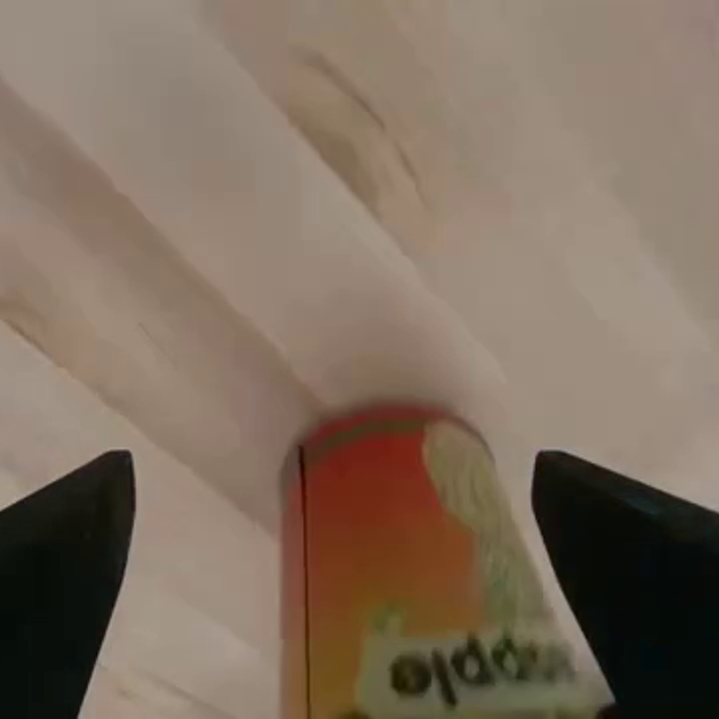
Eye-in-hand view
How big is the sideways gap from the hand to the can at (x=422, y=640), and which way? 1.6 cm right
